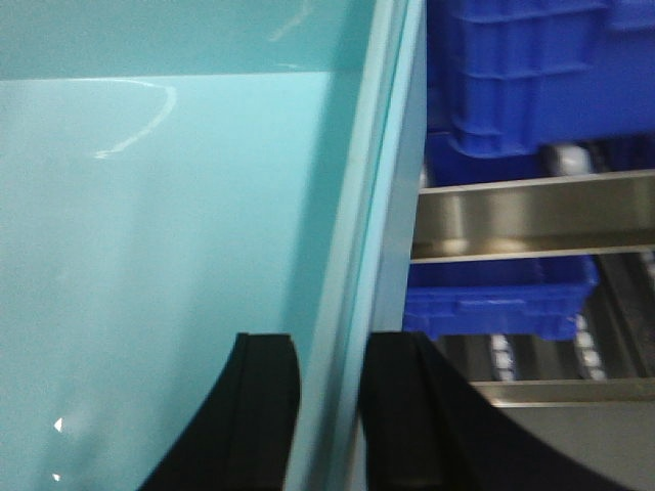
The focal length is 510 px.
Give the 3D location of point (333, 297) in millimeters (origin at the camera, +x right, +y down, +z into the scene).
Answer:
(1, 15, 113)

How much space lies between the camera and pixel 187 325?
0.21 meters

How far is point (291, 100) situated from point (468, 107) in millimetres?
232

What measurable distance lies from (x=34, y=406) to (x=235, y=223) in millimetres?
111

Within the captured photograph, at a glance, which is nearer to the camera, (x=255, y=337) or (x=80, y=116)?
(x=255, y=337)

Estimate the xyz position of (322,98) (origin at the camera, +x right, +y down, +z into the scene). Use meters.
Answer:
(-0.002, -0.061, 0.236)

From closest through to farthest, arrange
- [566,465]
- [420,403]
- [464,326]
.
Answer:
[566,465], [420,403], [464,326]

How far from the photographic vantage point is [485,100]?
41.3 centimetres

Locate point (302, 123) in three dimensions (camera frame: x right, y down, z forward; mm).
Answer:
(-11, -48, 231)

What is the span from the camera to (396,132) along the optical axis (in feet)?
0.48

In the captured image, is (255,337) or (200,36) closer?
(255,337)

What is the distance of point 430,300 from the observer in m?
0.82

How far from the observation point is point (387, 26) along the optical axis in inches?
6.75

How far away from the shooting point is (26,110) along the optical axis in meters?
0.26

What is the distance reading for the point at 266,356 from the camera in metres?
0.10

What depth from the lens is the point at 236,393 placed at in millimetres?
88

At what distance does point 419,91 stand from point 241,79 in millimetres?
84

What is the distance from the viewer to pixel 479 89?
1.324 feet

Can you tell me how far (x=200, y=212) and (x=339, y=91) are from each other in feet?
0.28

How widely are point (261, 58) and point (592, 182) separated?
0.32 meters

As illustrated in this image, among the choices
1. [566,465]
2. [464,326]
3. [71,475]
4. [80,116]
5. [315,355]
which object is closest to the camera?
[566,465]

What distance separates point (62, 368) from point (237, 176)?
0.358 ft

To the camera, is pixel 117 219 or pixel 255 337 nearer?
pixel 255 337
